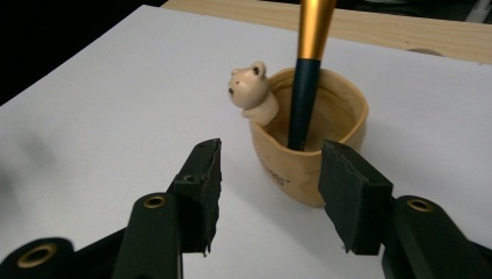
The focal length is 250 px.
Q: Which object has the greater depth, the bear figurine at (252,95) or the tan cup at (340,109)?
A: My answer is the tan cup.
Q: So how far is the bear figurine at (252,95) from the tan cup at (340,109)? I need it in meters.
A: roughly 0.071 m
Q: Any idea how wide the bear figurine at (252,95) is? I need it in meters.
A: The bear figurine at (252,95): about 0.023 m.
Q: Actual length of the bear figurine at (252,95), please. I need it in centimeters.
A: Roughly 3.7 cm at its longest.
